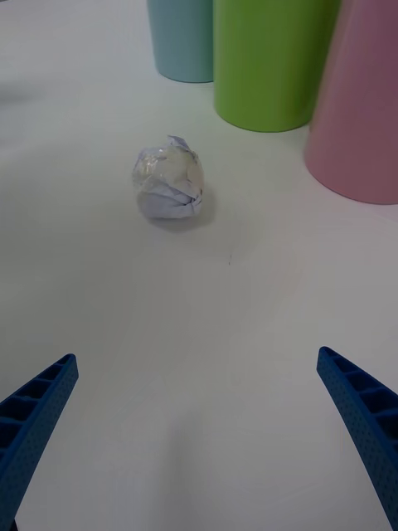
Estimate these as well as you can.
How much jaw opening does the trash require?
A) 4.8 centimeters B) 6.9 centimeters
B
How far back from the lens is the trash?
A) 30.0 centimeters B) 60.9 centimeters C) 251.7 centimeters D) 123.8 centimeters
A
